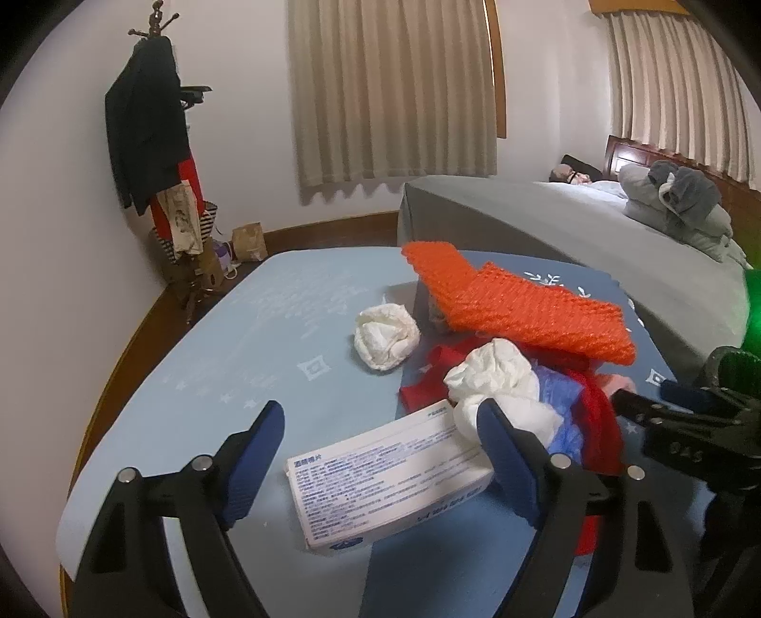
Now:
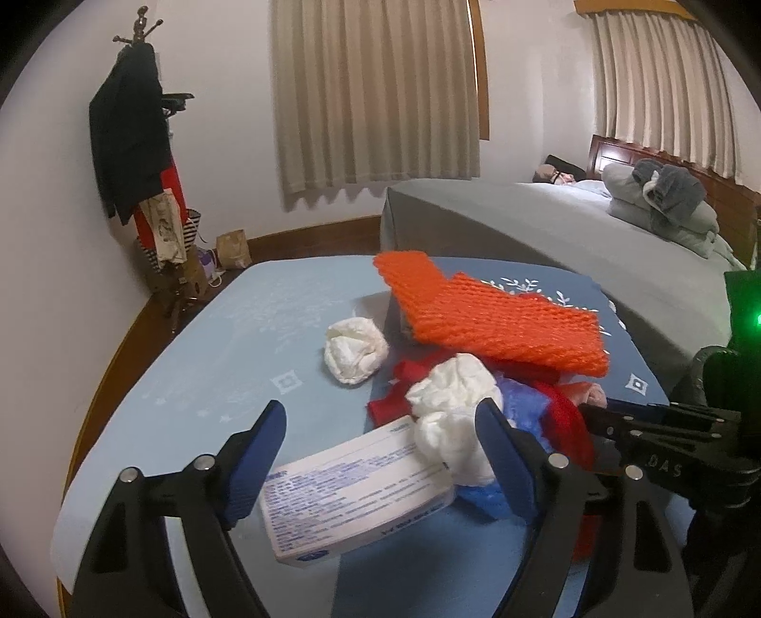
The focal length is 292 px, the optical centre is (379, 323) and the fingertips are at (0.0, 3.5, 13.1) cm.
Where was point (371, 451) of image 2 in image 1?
[410, 434]
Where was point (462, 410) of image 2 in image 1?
[502, 392]
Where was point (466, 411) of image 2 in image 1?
[505, 394]
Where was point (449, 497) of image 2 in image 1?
[487, 481]
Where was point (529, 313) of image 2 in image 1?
[557, 303]
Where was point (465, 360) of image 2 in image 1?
[502, 345]
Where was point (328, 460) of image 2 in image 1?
[366, 444]
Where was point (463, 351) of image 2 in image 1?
[499, 336]
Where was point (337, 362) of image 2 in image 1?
[369, 348]
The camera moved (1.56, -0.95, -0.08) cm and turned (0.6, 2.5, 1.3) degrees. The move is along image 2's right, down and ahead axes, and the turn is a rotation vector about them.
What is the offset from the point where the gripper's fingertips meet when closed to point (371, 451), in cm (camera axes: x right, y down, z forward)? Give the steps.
Match in image 1: (410, 434)
Lens distortion: small
Without the rotation = (410, 434) rotated by (-0.6, -2.5, -1.3) degrees = (400, 436)
Parallax in x = 400 - 371 = 29 px
Pixels from centre = 400 - 379 = 21 px
Depth = (focal length * move right - pixels from centre * move ahead) / parallax = (292 * 1.56 - 21 * (-0.08)) / 29 = (455.52 - (-1.68)) / 29 = 457.2 / 29 = 15.8 cm
Right of the camera ≈ -0.5 cm
Down from the camera ≈ 7.4 cm
Offset = (right, down, depth) - fingertips = (-0.5, 7.4, 15.8) - (0.0, 3.5, 13.1) = (-0.5, 3.9, 2.7) cm
Between the fingers? no
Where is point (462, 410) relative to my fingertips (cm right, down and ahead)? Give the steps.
Match in image 1: (502, 392)
Lens distortion: too large to triangulate
Depth ≈ 13.2 cm
Right of the camera ≈ 4.0 cm
Down from the camera ≈ 4.2 cm
Offset = (right, down, depth) - fingertips = (4.0, 4.2, 13.2) - (0.0, 3.5, 13.1) = (4.0, 0.7, 0.1) cm
Between the fingers? maybe
